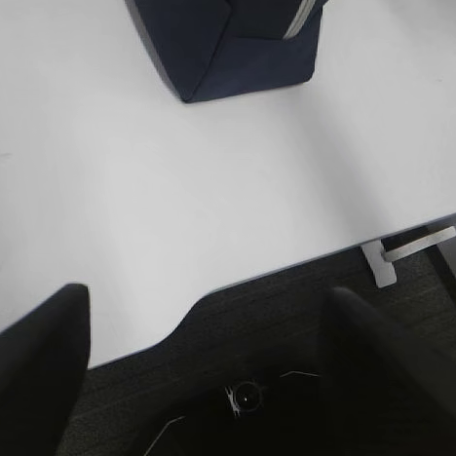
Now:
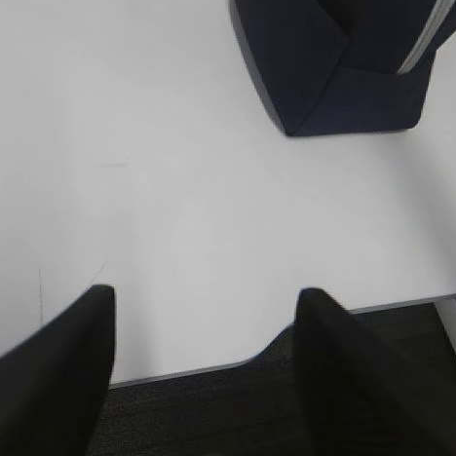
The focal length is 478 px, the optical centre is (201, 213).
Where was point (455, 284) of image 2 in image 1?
[348, 240]
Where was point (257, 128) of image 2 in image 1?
[151, 96]
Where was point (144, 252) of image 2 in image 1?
[42, 250]
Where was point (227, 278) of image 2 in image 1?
[131, 265]
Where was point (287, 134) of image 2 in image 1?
[184, 101]
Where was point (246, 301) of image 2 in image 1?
[152, 287]
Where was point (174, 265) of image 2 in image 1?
[75, 260]
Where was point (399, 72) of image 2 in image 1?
[285, 37]
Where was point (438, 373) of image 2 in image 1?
[354, 281]
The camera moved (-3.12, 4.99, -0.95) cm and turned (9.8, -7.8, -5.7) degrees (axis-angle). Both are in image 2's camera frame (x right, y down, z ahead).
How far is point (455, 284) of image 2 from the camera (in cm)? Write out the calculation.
Same point in image 1: (348, 240)
Lens distortion: small
Corrected for the turn = (348, 240) rotated by (-9.8, 7.8, 5.7) degrees = (420, 347)
Parallax in y = 347 - 284 = 63 px
Pixels from centre = 347 - 213 = 134 px
Depth = (focal length * move down - pixels from centre * move ahead) / parallax = (478 * 4.99 - 134 * (-0.95)) / 63 = (2385.22 - (-127.3)) / 63 = 2512.52 / 63 = 39.9 cm
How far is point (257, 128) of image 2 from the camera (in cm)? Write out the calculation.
Same point in image 1: (151, 96)
Lens distortion: small
Corrected for the turn = (151, 96) rotated by (-9.8, 7.8, 5.7) degrees = (224, 179)
Parallax in y = 179 - 128 = 51 px
Pixels from centre = 179 - 213 = -34 px
Depth = (focal length * move down - pixels from centre * move ahead) / parallax = (478 * 4.99 - (-34) * (-0.95)) / 51 = (2385.22 - 32.3) / 51 = 2352.92 / 51 = 46.1 cm
